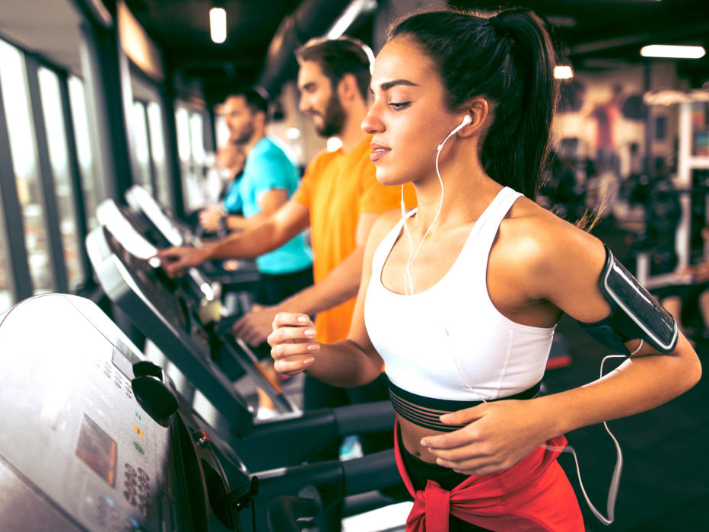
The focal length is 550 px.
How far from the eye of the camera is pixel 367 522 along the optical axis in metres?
1.32

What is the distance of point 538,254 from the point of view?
76 centimetres

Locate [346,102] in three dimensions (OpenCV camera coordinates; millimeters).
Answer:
(-28, -591, 2003)

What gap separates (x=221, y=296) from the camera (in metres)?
3.80

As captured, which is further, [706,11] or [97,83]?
[706,11]

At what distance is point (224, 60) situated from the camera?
11.9 metres

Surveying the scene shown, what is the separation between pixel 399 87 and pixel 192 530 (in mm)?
672

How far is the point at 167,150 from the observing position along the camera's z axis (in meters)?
10.1

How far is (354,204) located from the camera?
1.87 m

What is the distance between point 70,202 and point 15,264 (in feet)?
5.36

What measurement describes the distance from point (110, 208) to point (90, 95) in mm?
3174

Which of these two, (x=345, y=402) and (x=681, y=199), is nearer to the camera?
(x=345, y=402)

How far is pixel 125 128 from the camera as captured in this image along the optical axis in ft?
15.6

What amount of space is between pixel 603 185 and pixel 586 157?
1.96 metres

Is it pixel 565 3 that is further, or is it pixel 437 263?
pixel 565 3

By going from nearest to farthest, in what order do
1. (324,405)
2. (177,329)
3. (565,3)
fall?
(177,329)
(324,405)
(565,3)

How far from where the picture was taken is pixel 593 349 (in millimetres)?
4772

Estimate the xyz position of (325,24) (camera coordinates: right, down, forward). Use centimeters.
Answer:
(-24, -208, 480)

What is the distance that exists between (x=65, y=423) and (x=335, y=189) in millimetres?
1477

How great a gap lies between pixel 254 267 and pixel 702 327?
4.07 m

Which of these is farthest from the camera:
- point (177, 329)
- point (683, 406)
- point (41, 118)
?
point (41, 118)

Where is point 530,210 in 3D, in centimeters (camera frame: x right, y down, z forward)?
(27, -8, 83)

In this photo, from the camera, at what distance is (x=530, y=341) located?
0.84 meters
